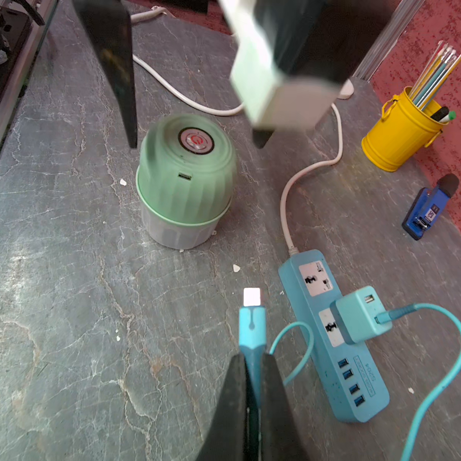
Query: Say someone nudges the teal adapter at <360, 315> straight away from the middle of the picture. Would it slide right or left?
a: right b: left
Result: a
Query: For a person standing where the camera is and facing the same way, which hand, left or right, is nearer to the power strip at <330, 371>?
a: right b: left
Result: a
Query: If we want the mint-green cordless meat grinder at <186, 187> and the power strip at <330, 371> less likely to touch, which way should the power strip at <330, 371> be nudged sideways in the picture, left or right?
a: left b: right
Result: b
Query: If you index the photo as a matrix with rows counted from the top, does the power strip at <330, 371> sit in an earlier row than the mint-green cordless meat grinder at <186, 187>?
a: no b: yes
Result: a
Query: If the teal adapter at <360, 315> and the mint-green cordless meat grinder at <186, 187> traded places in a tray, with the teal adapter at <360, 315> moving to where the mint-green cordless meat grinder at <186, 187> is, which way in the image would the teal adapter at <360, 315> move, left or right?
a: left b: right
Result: a
